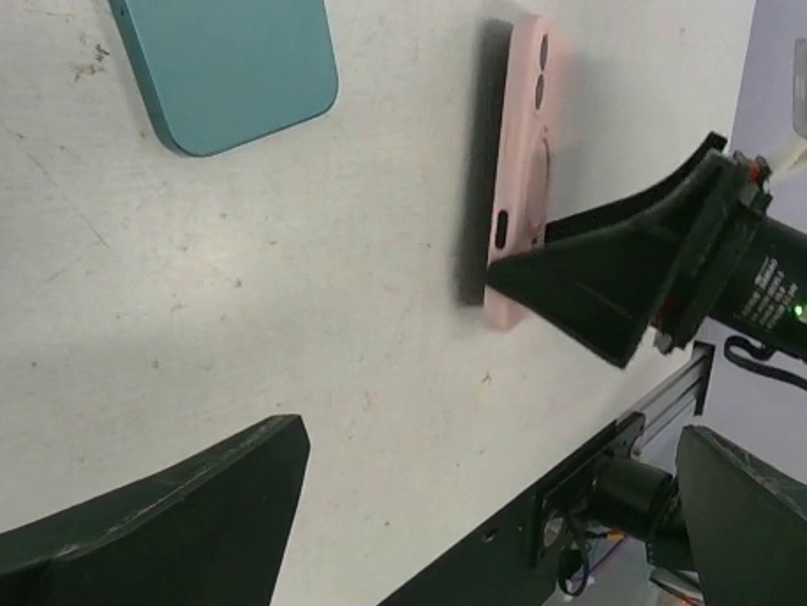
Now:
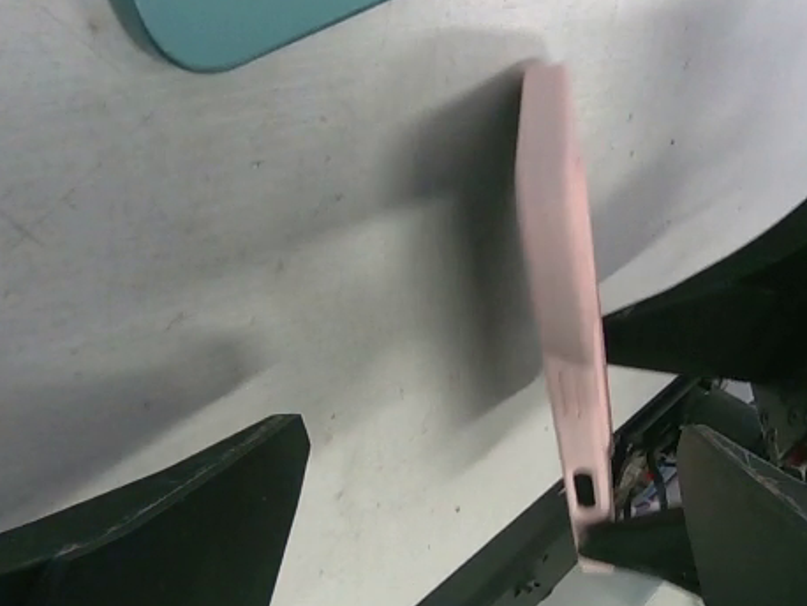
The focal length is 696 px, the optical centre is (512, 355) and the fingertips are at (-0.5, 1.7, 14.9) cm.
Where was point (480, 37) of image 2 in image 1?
[357, 152]
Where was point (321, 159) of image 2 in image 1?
[262, 217]
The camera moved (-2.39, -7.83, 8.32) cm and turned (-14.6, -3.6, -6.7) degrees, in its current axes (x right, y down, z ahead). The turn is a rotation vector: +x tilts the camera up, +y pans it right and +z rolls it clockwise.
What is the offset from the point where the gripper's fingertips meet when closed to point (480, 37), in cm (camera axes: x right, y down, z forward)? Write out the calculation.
In image 1: (357, 152)
Lens distortion: small
Without the rotation = (357, 152) rotated by (14.6, 3.6, 6.7) degrees = (425, -74)
Disparity in y = -74 - 37 = -111 px
Pixels from centre = -74 - 355 = -429 px
Depth = (focal length · move down - pixels from centre · move ahead) / disparity = (696 · (-7.83) - (-429) · 8.32) / (-111) = (-5449.68 - (-3569.28)) / (-111) = -1880.4 / (-111) = 16.9 cm
Right of the camera = (x - centre x) · depth / focal length = (480 - 512) · 16.9 / 696 = -0.8 cm
Down from the camera = (y - centre y) · depth / focal length = (37 - 355) · 16.9 / 696 = -7.7 cm
Offset = (right, down, depth) - fingertips = (-0.8, -7.7, 16.9) - (-0.5, 1.7, 14.9) = (-0.3, -9.4, 2.0) cm
Would the fingertips close on that exact spot? no
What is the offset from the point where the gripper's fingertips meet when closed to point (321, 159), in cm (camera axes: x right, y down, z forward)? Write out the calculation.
In image 1: (262, 217)
Lens distortion: small
Without the rotation = (262, 217) rotated by (14.6, 3.6, 6.7) degrees = (319, -5)
Disparity in y = -5 - 159 = -164 px
Pixels from centre = -5 - 355 = -360 px
Depth = (focal length · move down - pixels from centre · move ahead) / disparity = (696 · (-7.83) - (-360) · 8.32) / (-164) = (-5449.68 - (-2995.2)) / (-164) = -2454.48 / (-164) = 15.0 cm
Right of the camera = (x - centre x) · depth / focal length = (321 - 512) · 15.0 / 696 = -4.1 cm
Down from the camera = (y - centre y) · depth / focal length = (159 - 355) · 15.0 / 696 = -4.2 cm
Offset = (right, down, depth) - fingertips = (-4.1, -4.2, 15.0) - (-0.5, 1.7, 14.9) = (-3.6, -5.9, 0.1) cm
Would the fingertips close on that exact spot? no
